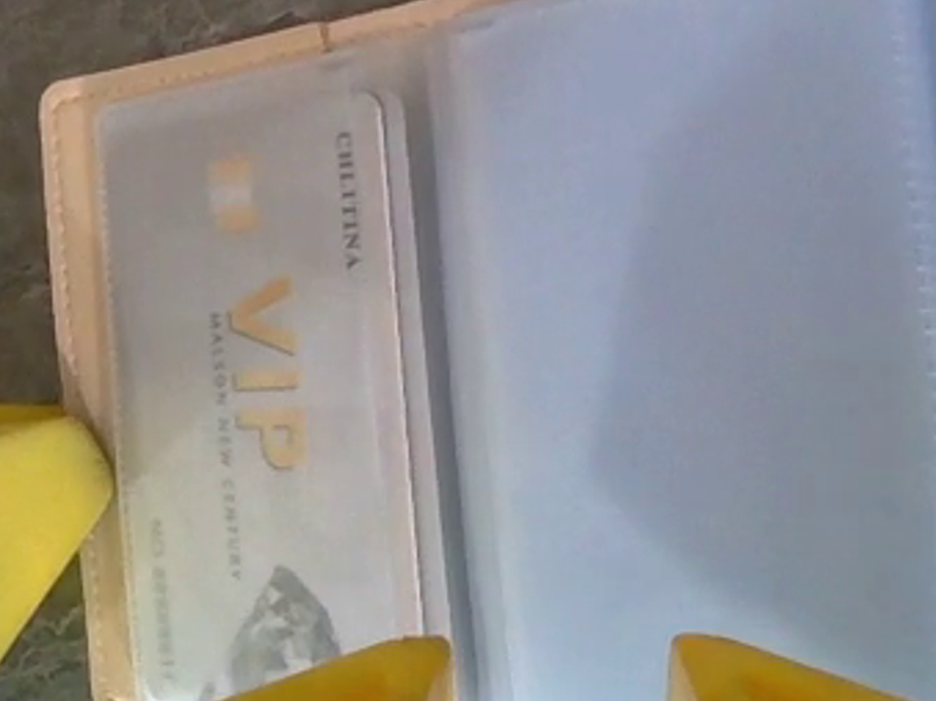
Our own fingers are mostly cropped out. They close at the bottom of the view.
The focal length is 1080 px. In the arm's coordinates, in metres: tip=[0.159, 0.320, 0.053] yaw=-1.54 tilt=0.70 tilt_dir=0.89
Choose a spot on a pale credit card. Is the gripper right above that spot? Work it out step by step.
Pale credit card: at (247, 194)
Where the gripper would land: (707, 600)
Gap right in the picture ≈ -0.070 m
Gap up in the picture ≈ 0.046 m
Picture right, in the arm's axes = (cos(yaw), sin(yaw)) = (cos(-1.54), sin(-1.54)) = (0.031, -1.000)
Picture up, in the arm's axes = (-sin(yaw), cos(yaw)) = (1.000, 0.031)
Move = gap right × picture right + gap up × picture up = -0.070 × (0.031, -1.000) + 0.046 × (1.000, 0.031) = (0.044, 0.071) m
Target = tip + move = (0.159, 0.320) + (0.044, 0.071) = (0.203, 0.391) m
Distance to move = √(0.044² + 0.071²) = 0.084 m
Lined up (within 0.02 m)? 0.084 ≥ 0.02, so no
